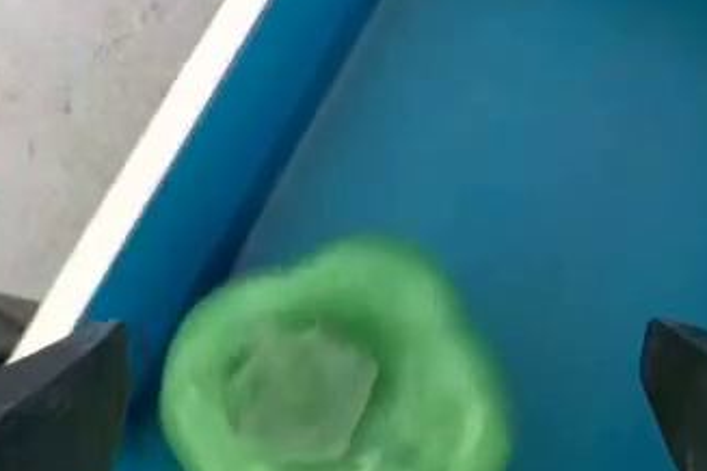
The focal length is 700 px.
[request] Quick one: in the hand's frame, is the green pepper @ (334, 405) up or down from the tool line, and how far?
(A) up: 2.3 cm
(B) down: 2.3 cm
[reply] B
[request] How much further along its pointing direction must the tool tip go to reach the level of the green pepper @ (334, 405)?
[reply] 2.1 cm.
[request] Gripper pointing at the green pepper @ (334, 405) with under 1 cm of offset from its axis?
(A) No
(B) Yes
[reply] A
